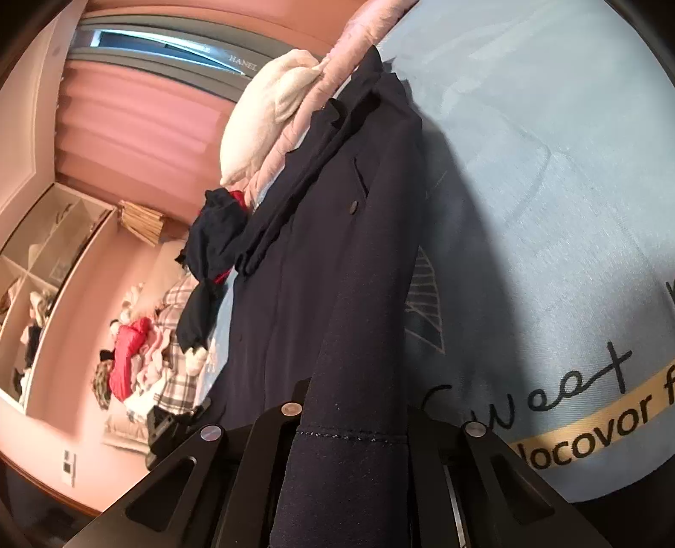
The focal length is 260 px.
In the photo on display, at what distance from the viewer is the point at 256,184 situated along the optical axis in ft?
2.629

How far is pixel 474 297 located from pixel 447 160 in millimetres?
86

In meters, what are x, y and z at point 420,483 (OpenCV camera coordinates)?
(0.020, 0.050, 0.046)

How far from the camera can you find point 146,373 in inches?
33.09

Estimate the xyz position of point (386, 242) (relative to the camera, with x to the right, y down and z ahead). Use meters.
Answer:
(0.020, -0.013, 0.107)

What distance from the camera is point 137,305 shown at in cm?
125.5

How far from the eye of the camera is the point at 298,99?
60.5cm

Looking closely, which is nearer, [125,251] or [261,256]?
[261,256]

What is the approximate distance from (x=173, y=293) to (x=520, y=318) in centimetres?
145.6

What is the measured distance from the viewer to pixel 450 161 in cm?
13.2

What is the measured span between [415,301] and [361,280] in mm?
37

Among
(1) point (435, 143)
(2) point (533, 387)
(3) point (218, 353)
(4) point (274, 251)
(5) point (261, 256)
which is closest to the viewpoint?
(2) point (533, 387)

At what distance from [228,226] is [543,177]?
0.815 m

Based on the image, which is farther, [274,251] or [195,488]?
[274,251]

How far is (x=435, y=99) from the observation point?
0.161 m

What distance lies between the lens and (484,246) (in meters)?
0.097

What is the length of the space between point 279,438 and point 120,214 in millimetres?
2083

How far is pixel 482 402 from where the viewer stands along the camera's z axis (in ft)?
0.243

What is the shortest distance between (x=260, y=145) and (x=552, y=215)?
31.29 inches

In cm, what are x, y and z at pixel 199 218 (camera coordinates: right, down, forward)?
(-47.4, -19.7, 80.3)

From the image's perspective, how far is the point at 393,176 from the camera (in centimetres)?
13.0

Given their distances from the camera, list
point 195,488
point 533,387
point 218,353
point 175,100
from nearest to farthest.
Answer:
point 195,488, point 533,387, point 218,353, point 175,100

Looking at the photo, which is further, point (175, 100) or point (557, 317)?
point (175, 100)
